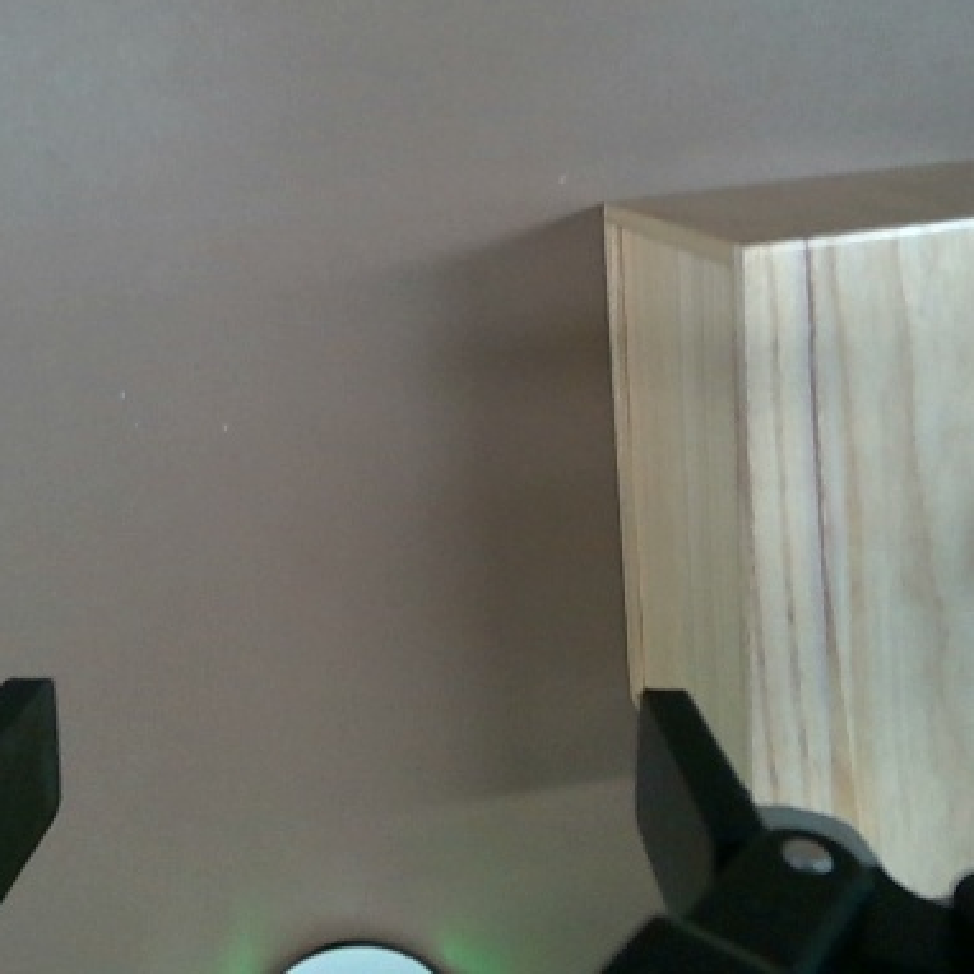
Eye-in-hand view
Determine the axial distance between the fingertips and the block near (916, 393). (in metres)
0.266 metres
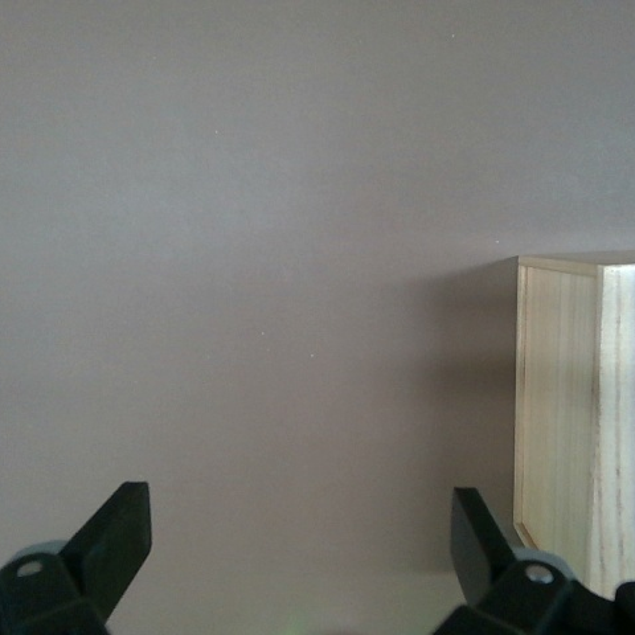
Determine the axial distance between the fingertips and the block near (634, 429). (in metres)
0.247 metres
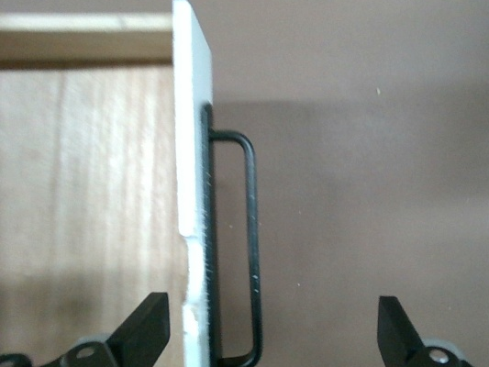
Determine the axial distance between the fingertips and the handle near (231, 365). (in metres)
0.050 metres
